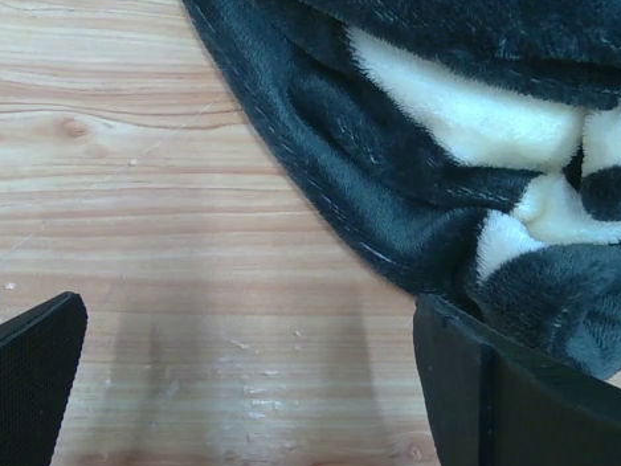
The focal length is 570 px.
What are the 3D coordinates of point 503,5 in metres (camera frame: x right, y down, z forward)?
(0.050, -0.060, 0.153)

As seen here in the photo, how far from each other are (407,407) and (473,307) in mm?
39

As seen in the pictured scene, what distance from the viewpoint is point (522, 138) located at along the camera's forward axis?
173 millimetres

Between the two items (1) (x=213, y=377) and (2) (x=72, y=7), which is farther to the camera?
(2) (x=72, y=7)

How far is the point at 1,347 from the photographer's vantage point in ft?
0.33

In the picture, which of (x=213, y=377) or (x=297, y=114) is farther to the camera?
(x=297, y=114)

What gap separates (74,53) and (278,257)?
110 mm

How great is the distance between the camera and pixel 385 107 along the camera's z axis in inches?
7.37

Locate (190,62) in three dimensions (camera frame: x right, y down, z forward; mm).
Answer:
(-47, -66, 219)

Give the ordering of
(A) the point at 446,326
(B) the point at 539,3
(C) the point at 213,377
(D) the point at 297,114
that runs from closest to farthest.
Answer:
(A) the point at 446,326 → (B) the point at 539,3 → (C) the point at 213,377 → (D) the point at 297,114

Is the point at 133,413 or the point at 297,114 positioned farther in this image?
the point at 297,114

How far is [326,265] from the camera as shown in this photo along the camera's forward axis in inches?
7.87

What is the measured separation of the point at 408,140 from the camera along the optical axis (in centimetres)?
18.9

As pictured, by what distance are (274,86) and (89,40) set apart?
2.98 inches

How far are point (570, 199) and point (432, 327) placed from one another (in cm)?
7.7

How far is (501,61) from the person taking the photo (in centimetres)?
16.0

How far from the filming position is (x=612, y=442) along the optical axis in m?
0.07

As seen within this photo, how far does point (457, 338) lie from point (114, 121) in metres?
0.14

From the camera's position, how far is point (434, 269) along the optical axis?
0.633 ft

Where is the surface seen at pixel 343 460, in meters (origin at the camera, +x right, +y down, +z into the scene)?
(0.010, 0.070, 0.177)

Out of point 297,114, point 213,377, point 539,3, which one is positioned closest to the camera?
point 539,3

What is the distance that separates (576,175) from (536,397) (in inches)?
4.59

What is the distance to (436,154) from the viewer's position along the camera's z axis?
186 mm
